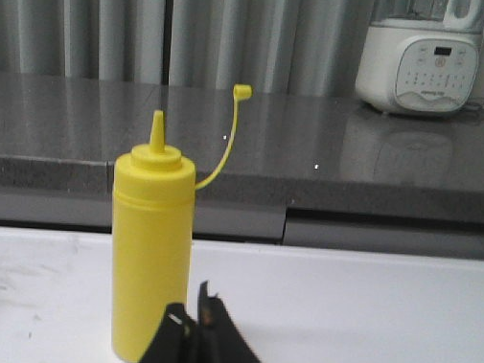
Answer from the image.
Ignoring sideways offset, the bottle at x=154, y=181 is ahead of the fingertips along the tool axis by 21.2 cm.
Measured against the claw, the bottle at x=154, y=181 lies left.
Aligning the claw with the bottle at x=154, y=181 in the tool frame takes 2.7 cm to the left and 2.6 cm down.
